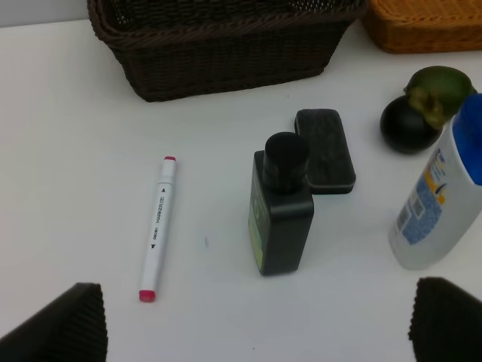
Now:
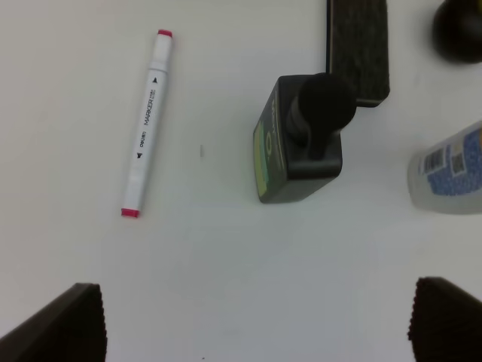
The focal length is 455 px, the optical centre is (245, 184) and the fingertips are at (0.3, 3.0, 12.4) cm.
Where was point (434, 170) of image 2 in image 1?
[405, 224]
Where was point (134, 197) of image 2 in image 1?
[150, 280]
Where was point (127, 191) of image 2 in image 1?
[144, 276]
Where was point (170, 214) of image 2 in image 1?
[183, 294]
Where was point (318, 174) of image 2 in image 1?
[296, 215]
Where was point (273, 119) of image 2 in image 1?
[255, 186]
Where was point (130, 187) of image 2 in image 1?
[146, 271]
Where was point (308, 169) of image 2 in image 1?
[287, 212]
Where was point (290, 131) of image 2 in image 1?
[267, 183]
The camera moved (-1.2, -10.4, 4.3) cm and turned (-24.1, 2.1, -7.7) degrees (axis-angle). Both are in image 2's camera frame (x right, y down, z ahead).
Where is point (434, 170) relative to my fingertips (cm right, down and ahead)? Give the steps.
In image 1: (405, 224)
Lens distortion: small
Without the rotation = (405, 224) rotated by (24.1, -2.1, 7.7) degrees = (399, 49)
Shift in y = 49 - 170 = -121 px
Pixels from centre = 49 - 184 = -135 px
Depth = (focal length * move down - pixels from centre * move ahead) / shift = (455 * (-10.4) - (-135) * 4.3) / (-121) = (-4732 - (-580.5)) / (-121) = -4151.5 / (-121) = 34.3 cm
Right of the camera: about 14.1 cm
Down from the camera: about -1.0 cm
From the fingertips = (right, down, depth) - fingertips = (14.1, -1.0, 34.3) - (0.3, 3.0, 12.4) = (13.8, -4.0, 21.9) cm
Between the fingers? no
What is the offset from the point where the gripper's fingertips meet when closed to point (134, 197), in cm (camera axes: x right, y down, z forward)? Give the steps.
In image 1: (150, 280)
Lens distortion: small
Without the rotation = (150, 280) rotated by (24.1, -2.1, 7.7) degrees = (132, 71)
Shift in y = 71 - 197 = -126 px
Pixels from centre = 71 - 184 = -113 px
Depth = (focal length * move down - pixels from centre * move ahead) / shift = (455 * (-10.4) - (-113) * 4.3) / (-126) = (-4732 - (-485.9)) / (-126) = -4246.1 / (-126) = 33.7 cm
Right of the camera = (x - centre x) * depth / focal length = (134 - 245) * 33.7 / 455 = -8.2 cm
Down from the camera = (y - centre y) * depth / focal length = (197 - 184) * 33.7 / 455 = 1.0 cm
From the fingertips = (right, down, depth) - fingertips = (-8.2, 1.0, 33.7) - (0.3, 3.0, 12.4) = (-8.5, -2.0, 21.3) cm
Between the fingers? no
